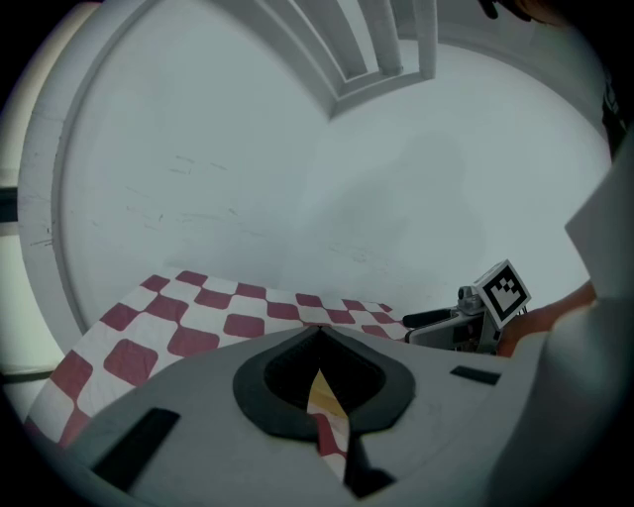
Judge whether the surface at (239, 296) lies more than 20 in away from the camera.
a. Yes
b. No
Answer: b.
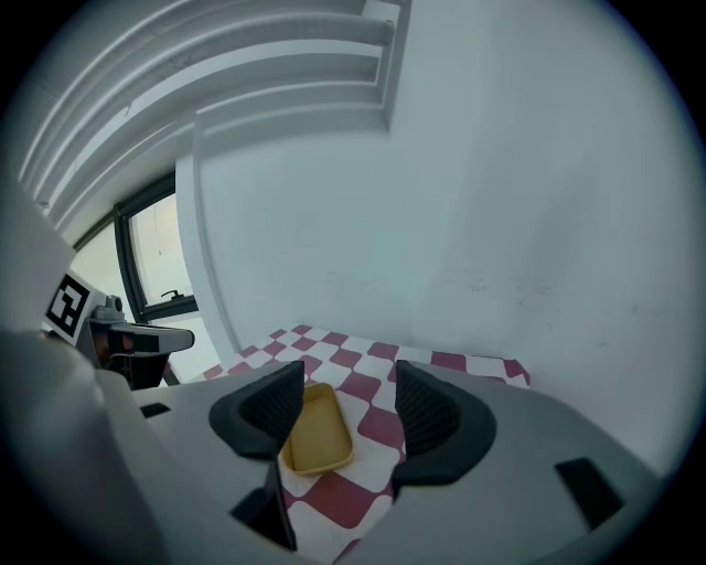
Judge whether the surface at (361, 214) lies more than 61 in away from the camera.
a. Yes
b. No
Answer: b.
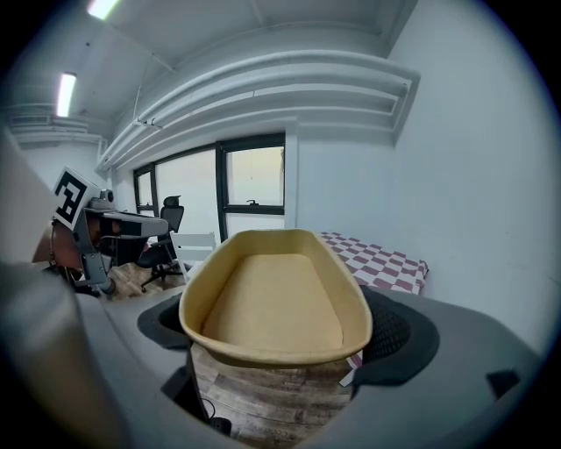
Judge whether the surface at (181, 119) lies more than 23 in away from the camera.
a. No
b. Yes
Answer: b.
